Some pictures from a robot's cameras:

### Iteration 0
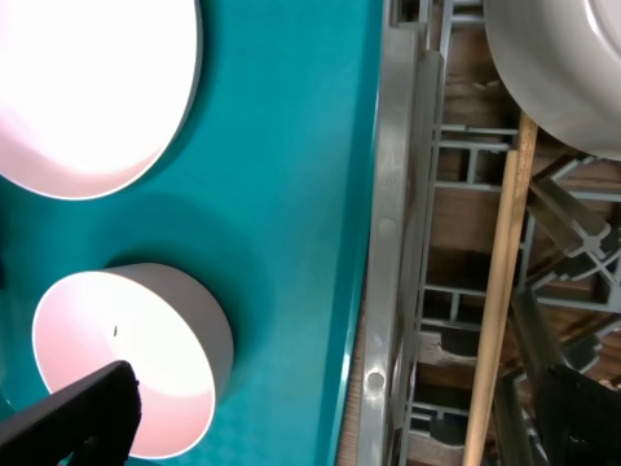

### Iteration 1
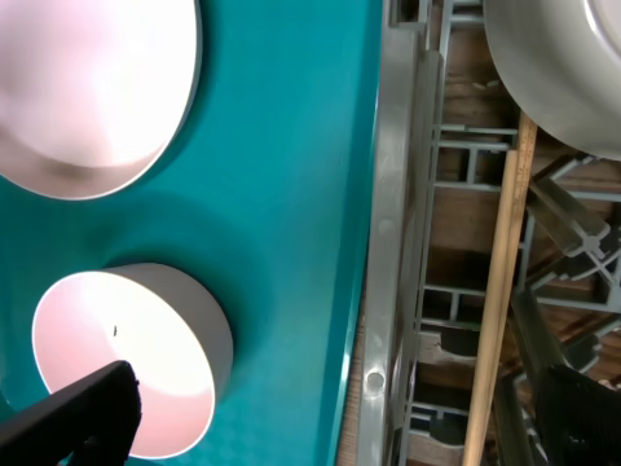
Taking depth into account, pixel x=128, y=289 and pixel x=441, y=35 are 0.240 meters apart.
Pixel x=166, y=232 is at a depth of 0.267 meters.
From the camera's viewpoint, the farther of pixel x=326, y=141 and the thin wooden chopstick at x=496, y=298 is pixel x=326, y=141.
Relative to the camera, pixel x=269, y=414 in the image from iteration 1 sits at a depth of 0.282 meters.
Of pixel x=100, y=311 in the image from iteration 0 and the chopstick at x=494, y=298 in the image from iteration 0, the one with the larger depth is pixel x=100, y=311 in the image from iteration 0.
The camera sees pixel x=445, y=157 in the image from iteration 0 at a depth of 0.201 meters.
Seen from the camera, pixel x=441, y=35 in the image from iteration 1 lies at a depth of 0.182 meters.
